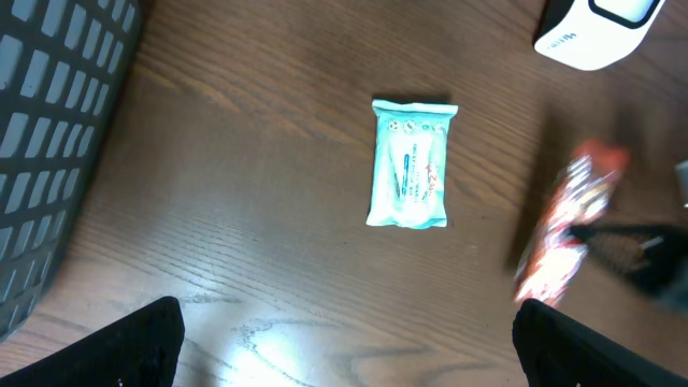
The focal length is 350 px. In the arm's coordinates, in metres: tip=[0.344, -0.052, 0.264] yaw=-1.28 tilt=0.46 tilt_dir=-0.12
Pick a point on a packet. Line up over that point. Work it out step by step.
Packet: pixel (406, 204)
Going straight down, the gripper lands at: (292, 215)
Gap right in the image: about 0.115 m
Gap up in the image: about 0.014 m
Image right, in the arm's axes = (cos(yaw), sin(yaw)) = (cos(-1.28), sin(-1.28)) = (0.287, -0.958)
Image up, in the arm's axes = (-sin(yaw), cos(yaw)) = (0.958, 0.287)
Move = gap right * image right + gap up * image up = 0.115 * (0.287, -0.958) + 0.014 * (0.958, 0.287) = (0.046, -0.106) m
New position = tip + move = (0.344, -0.052) + (0.046, -0.106) = (0.390, -0.158) m
Length of the move = sqrt(0.046^2 + (-0.106)^2) = 0.116 m
Lined up already (within 0.02 m)? 0.116 >= 0.02, so no
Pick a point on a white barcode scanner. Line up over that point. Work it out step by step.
White barcode scanner: pixel (593, 28)
Going straight down, the gripper lands at: (292, 215)
Gap right in the image: about 0.295 m
Gap up in the image: about 0.195 m
Image right, in the arm's axes = (cos(yaw), sin(yaw)) = (cos(-1.28), sin(-1.28)) = (0.287, -0.958)
Image up, in the arm's axes = (-sin(yaw), cos(yaw)) = (0.958, 0.287)
Move = gap right * image right + gap up * image up = 0.295 * (0.287, -0.958) + 0.195 * (0.958, 0.287) = (0.271, -0.227) m
New position = tip + move = (0.344, -0.052) + (0.271, -0.227) = (0.615, -0.279) m
Length of the move = sqrt(0.271^2 + (-0.227)^2) = 0.354 m
Lined up already (within 0.02 m)? 0.354 >= 0.02, so no
